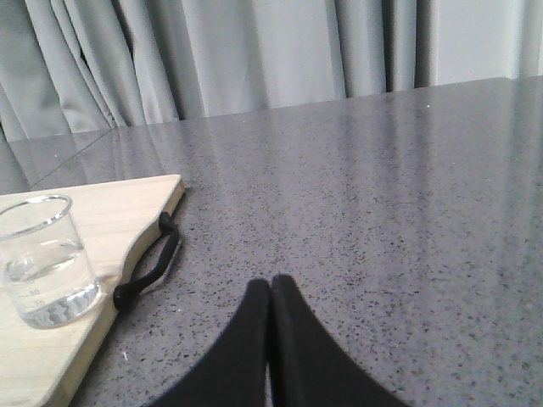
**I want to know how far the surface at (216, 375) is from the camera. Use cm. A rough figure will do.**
7

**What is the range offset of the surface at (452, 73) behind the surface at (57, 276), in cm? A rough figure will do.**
48

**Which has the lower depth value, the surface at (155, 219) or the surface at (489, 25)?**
surface at (155, 219)

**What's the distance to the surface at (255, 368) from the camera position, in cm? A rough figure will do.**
7

